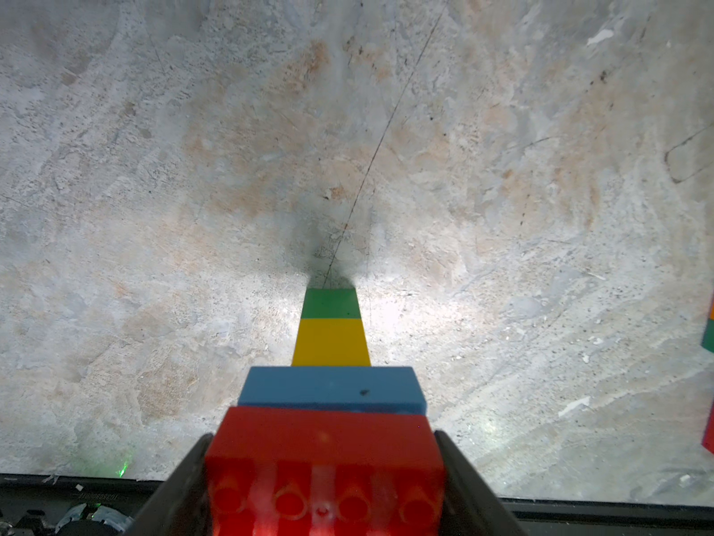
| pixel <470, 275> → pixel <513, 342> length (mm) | 54 |
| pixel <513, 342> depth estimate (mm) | 207 |
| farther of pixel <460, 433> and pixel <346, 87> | pixel <460, 433> |
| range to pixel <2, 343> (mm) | 186 |
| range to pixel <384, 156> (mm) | 168 |
